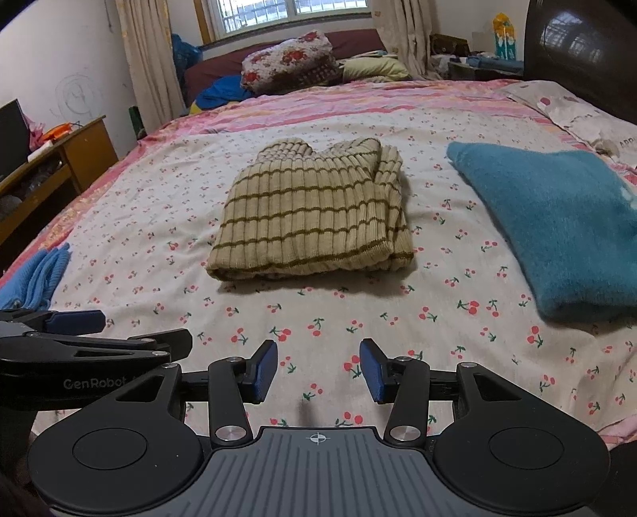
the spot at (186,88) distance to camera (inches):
73.7
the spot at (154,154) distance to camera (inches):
25.5
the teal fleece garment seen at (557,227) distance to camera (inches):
7.2
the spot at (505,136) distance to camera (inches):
18.9
